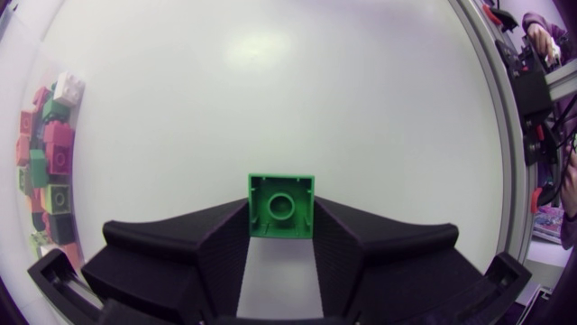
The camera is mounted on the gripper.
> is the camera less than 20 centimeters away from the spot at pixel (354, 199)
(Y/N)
Y
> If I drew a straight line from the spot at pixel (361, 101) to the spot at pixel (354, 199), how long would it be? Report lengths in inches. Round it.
3 inches
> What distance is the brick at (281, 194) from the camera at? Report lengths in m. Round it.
0.10 meters
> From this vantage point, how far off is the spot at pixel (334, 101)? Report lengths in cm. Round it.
14 centimeters
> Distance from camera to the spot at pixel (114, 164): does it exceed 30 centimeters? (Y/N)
N
